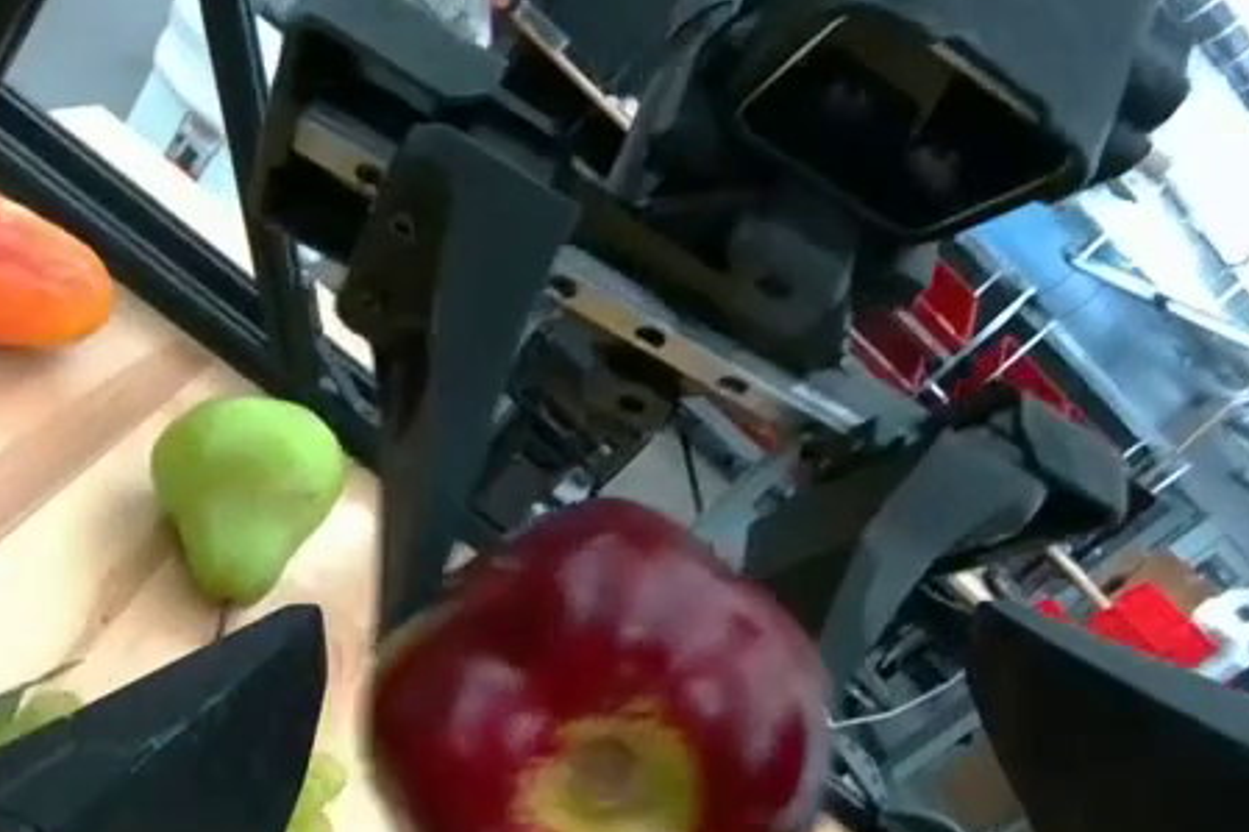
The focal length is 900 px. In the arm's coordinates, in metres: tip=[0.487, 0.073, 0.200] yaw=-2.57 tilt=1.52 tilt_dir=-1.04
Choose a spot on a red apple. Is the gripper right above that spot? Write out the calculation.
Red apple: pixel (599, 747)
Where the gripper would land: (644, 636)
Offset right in the picture ≈ -0.002 m
Offset up in the picture ≈ -0.014 m
Picture right, in the arm's axes = (cos(yaw), sin(yaw)) = (cos(-2.57), sin(-2.57)) = (-0.841, -0.541)
Picture up, in the arm's axes = (-sin(yaw), cos(yaw)) = (0.541, -0.841)
Move = offset right × picture right + offset up × picture up = -0.002 × (-0.841, -0.541) + (-0.014) × (0.541, -0.841) = (-0.006, 0.013) m
Goal = tip + move = (0.487, 0.073) + (-0.006, 0.013) = (0.481, 0.086) m
Length of the move = √((-0.006)² + 0.013²) = 0.014 m
Lined up (within 0.02 m)? 0.014 < 0.02, so yes
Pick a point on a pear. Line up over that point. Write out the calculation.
Pear: pixel (248, 454)
Where the gripper would land: (644, 636)
Offset right in the picture ≈ -0.054 m
Offset up in the picture ≈ 0.234 m
Picture right, in the arm's axes = (cos(yaw), sin(yaw)) = (cos(-2.57), sin(-2.57)) = (-0.841, -0.541)
Picture up, in the arm's axes = (-sin(yaw), cos(yaw)) = (0.541, -0.841)
Move = offset right × picture right + offset up × picture up = -0.054 × (-0.841, -0.541) + 0.234 × (0.541, -0.841) = (0.172, -0.168) m
Goal = tip + move = (0.487, 0.073) + (0.172, -0.168) = (0.659, -0.095) m
Length of the move = √(0.172² + (-0.168)²) = 0.240 m
Lined up to begin with (within 0.02 m)? 0.240 ≥ 0.02, so no
